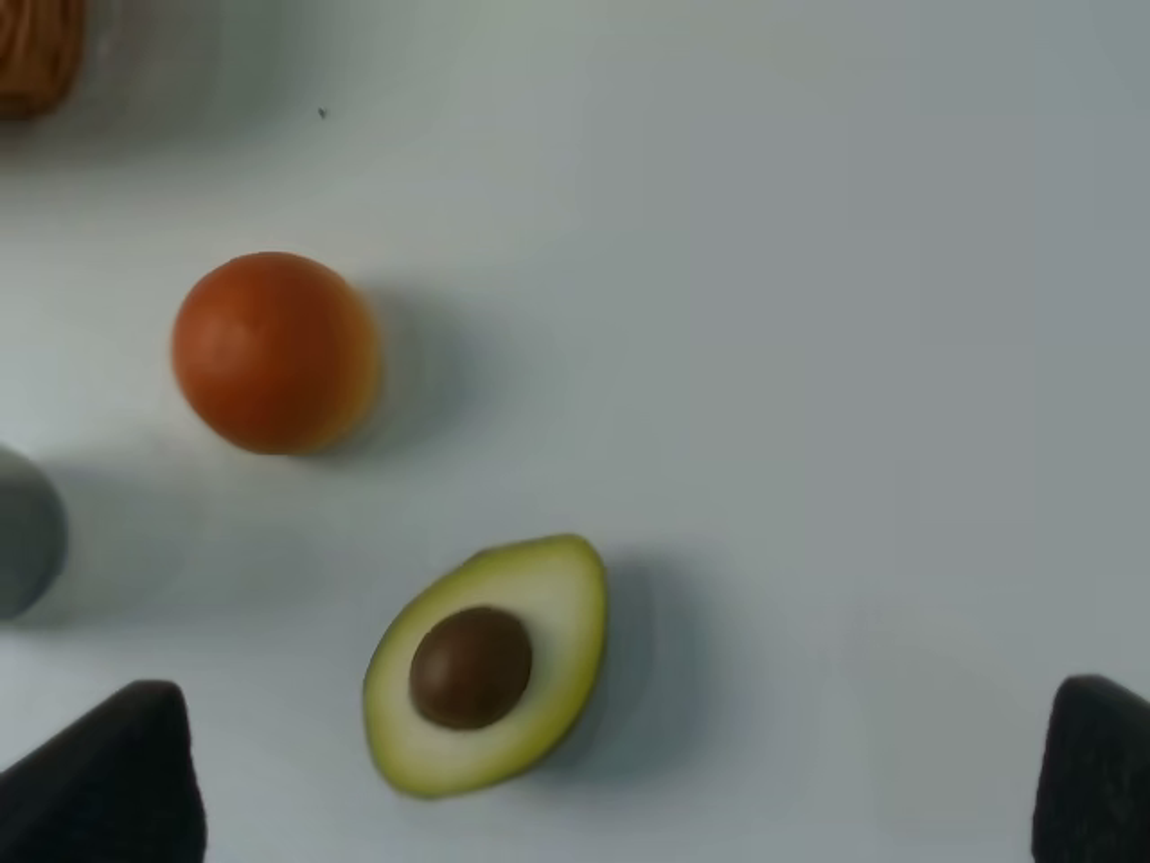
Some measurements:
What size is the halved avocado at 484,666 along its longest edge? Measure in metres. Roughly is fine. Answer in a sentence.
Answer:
In the real world, the longest dimension of the halved avocado at 484,666 is about 0.09 m.
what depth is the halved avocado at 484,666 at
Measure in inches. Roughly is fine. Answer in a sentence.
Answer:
The halved avocado at 484,666 lies at roughly 13 in from the camera.
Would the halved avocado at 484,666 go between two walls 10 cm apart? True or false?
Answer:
True.
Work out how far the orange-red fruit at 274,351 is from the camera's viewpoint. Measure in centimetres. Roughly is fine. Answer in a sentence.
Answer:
The range from the camera to the orange-red fruit at 274,351 is 33 cm.
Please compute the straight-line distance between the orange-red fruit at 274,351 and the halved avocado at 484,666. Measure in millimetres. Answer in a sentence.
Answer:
In the real scene, the orange-red fruit at 274,351 and the halved avocado at 484,666 are separated by 114 mm, point to point.
